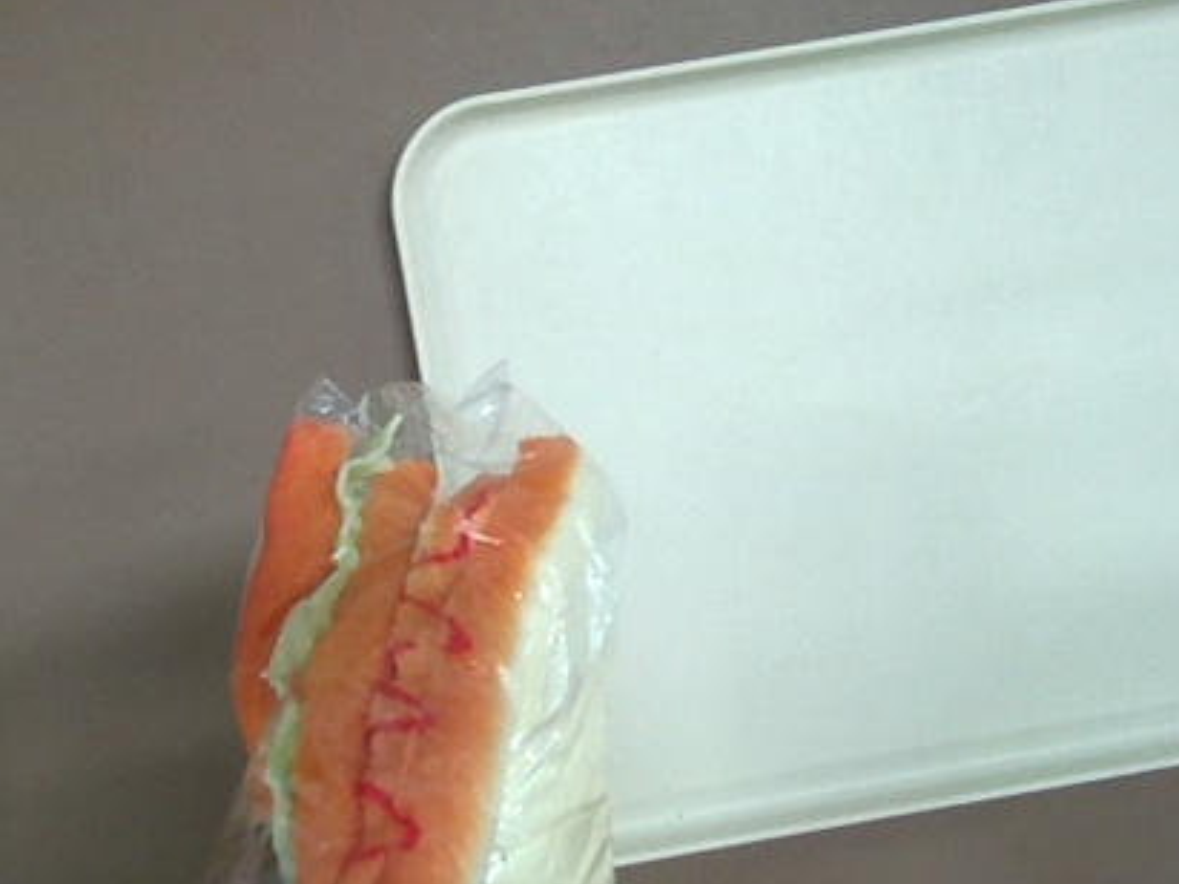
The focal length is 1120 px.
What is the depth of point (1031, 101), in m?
0.374
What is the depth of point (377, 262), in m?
0.376
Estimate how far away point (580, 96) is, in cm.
37.0
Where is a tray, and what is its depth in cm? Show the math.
Location: (953, 337)
Edges: (873, 34), (998, 793)
Size in pixels = sqrt((998 - 873)^2 + (793 - 34)^2) = 769 px
Real size ≈ 26.9 cm
Distance = focal length * real size / size in pixels = 1120 * 26.9 / 769 = 39.2 cm
